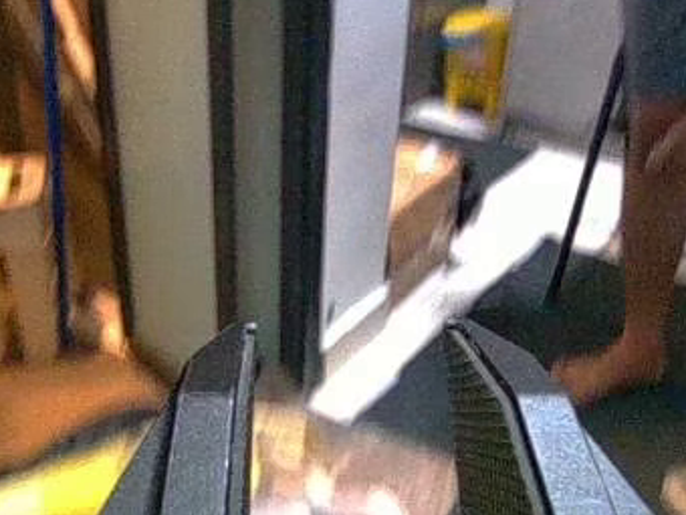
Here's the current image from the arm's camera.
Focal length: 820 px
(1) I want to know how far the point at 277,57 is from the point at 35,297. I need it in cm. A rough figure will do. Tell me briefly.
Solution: My estimate is 60 cm.
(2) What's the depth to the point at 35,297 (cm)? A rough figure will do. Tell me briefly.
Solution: 133 cm from the camera.
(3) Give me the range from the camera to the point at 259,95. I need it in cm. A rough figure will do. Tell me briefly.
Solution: I'd estimate 106 cm.
